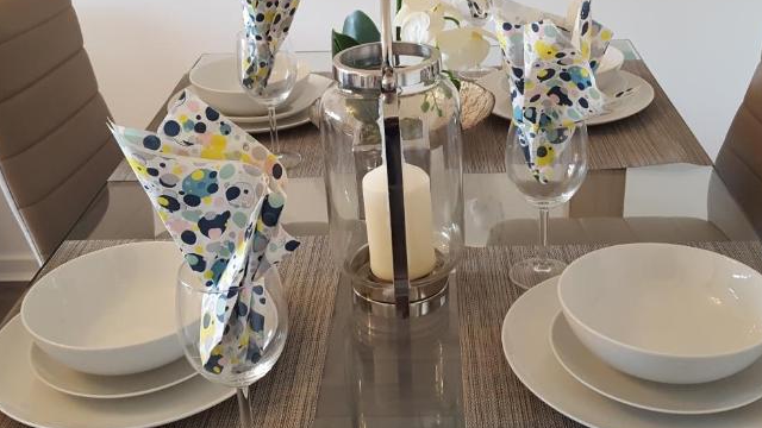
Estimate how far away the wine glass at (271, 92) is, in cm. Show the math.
Edges: (284, 38), (283, 164)
Physical span ≈ 19.4 cm
Apparent span = sqrt((284 - 283)^2 + (164 - 38)^2) = 126 px
Focal length ≈ 980 px
Depth = focal length * physical span / apparent span = 980 * 19.4 / 126 = 150.9 cm
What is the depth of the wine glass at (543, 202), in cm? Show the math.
Edges: (515, 124), (515, 285)
Physical span ≈ 18.8 cm
Apparent span = 285 - 124 = 161 px
Depth = focal length * physical span / apparent span = 980 * 18.8 / 161 = 114.4 cm
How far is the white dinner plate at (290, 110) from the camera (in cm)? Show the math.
Edges: (241, 127), (331, 79)
Physical span ≈ 17.9 cm
Apparent span = sqrt((331 - 241)^2 + (127 - 79)^2) = 102 px
Depth = focal length * physical span / apparent span = 980 * 17.9 / 102 = 172.0 cm
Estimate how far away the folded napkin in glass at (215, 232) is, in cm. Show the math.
Edges: (174, 97), (269, 340)
Physical span ≈ 20.0 cm
Apparent span = sqrt((269 - 174)^2 + (340 - 97)^2) = 261 px
Depth = focal length * physical span / apparent span = 980 * 20.0 / 261 = 75.1 cm
